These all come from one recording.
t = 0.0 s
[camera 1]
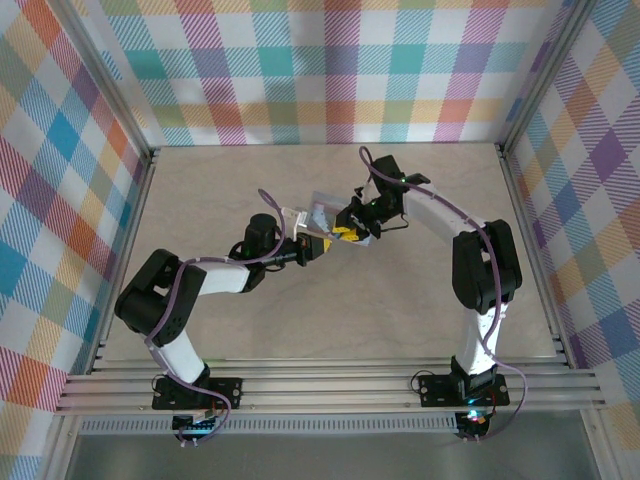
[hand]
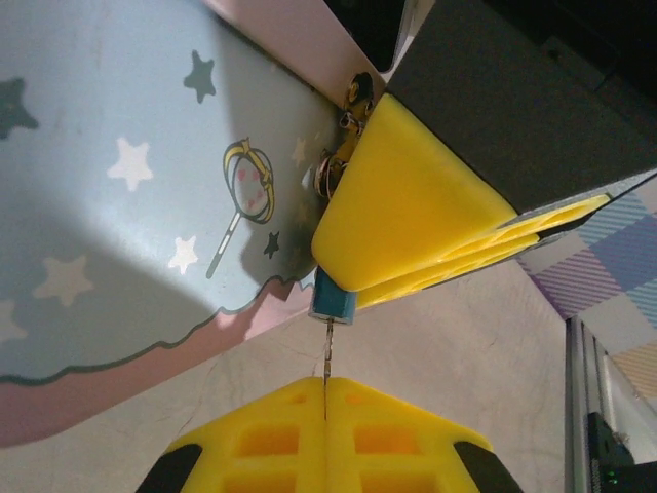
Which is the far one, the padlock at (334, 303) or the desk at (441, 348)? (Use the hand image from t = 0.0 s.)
The desk is more distant.

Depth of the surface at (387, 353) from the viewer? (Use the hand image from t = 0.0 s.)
Estimated at 29.2 centimeters.

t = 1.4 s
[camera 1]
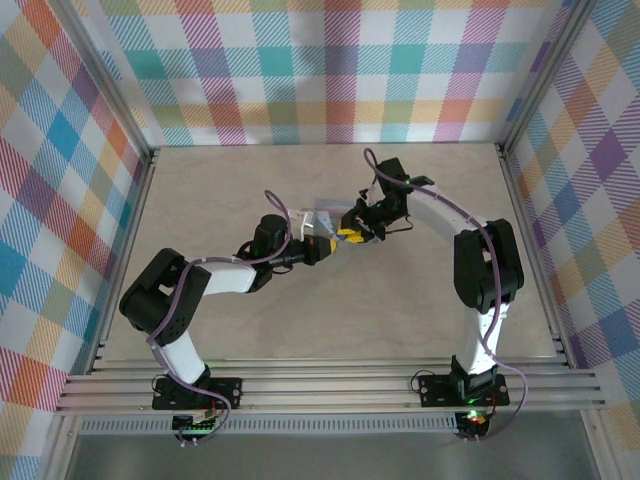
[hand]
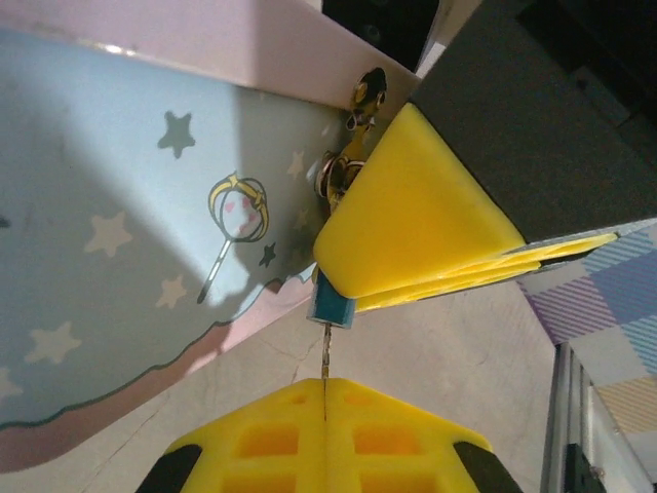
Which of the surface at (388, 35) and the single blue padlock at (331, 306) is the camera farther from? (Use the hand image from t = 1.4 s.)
The surface at (388, 35) is deeper.

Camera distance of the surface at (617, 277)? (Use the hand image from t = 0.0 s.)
The depth is 60.3 centimeters.

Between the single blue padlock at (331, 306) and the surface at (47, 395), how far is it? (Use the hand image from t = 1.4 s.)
roughly 5.3 centimeters

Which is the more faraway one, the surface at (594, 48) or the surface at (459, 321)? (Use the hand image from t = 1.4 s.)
The surface at (459, 321) is further.

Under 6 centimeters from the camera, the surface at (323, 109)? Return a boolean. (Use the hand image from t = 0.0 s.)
false

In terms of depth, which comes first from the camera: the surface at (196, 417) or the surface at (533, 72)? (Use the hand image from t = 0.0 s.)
That's the surface at (533, 72).

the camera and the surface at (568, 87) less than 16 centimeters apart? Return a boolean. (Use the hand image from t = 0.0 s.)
true

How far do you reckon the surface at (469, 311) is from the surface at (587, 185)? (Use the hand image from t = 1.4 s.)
Straight line: 37.3 centimeters.

